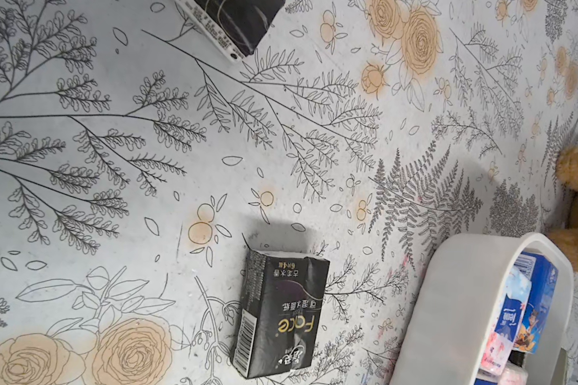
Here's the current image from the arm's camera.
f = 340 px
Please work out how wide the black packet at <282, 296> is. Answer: About 4.8 cm
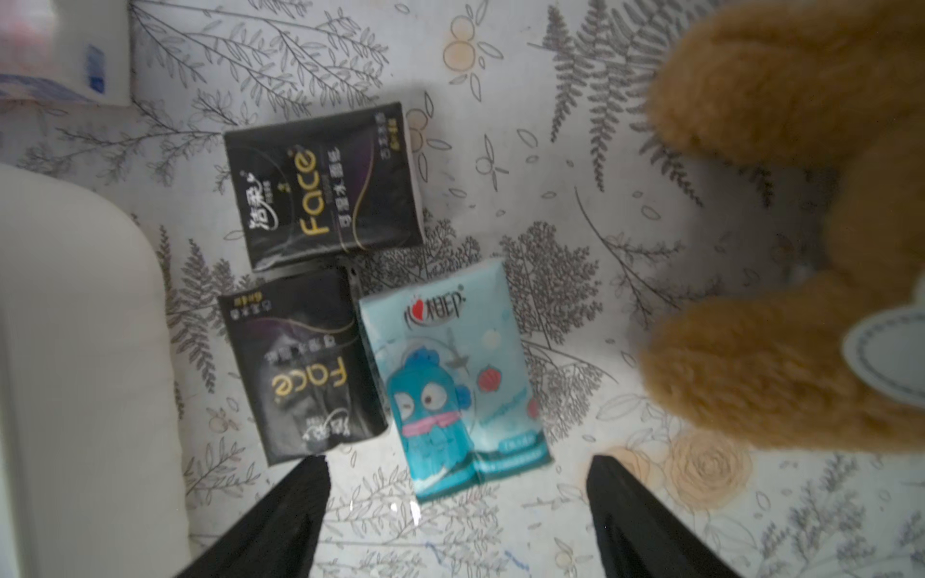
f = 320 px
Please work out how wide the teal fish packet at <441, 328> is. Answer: About 5.1 cm
